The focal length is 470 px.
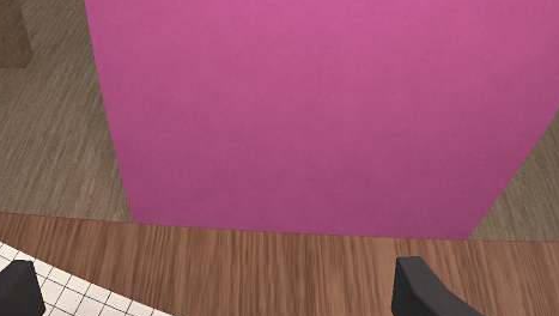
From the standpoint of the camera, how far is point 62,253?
0.260 m

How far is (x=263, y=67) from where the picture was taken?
24.28 inches

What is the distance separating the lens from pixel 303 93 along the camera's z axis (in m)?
0.652

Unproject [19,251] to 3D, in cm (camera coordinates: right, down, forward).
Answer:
(-16.2, 5.6, 25.5)

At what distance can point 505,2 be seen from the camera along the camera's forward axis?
52.6 cm

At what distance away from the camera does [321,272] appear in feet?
0.890

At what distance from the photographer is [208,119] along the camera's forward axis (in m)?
0.688

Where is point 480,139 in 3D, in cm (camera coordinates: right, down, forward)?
(32.9, -3.3, 71.6)

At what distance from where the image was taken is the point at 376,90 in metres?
0.645

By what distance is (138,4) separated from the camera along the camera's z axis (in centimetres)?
53.7

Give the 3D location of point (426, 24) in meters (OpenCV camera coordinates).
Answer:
(0.186, -0.172, 0.559)

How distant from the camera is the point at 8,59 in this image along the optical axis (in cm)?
167.3
